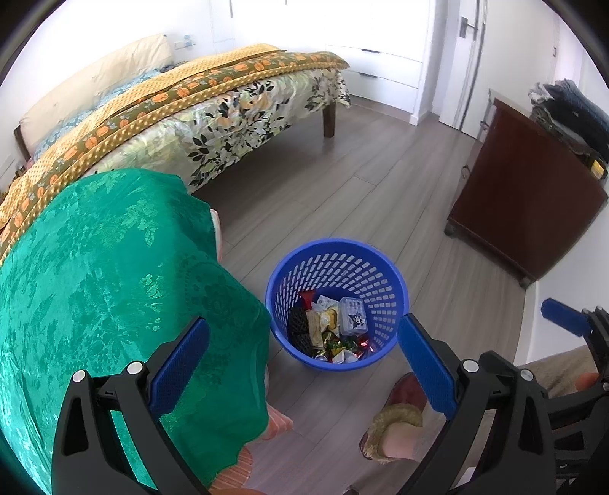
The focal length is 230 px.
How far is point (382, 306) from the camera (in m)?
0.491
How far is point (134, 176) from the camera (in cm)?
27.3
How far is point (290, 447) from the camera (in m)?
0.447
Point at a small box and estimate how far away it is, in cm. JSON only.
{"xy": [353, 315], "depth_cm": 54.4}
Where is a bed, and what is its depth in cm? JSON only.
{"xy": [212, 103], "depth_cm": 55.3}
